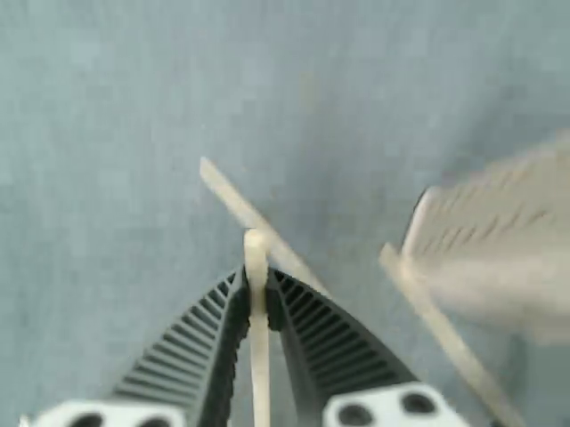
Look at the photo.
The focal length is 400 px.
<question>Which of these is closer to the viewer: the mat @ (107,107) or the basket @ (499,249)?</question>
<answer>the basket</answer>
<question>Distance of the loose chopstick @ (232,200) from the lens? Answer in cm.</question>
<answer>28.4 cm</answer>
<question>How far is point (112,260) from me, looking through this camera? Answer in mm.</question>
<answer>271 mm</answer>
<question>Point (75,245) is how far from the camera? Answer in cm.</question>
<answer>27.0 cm</answer>
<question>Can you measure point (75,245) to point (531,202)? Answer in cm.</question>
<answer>26.9 cm</answer>
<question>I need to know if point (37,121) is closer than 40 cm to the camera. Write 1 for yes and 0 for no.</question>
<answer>1</answer>
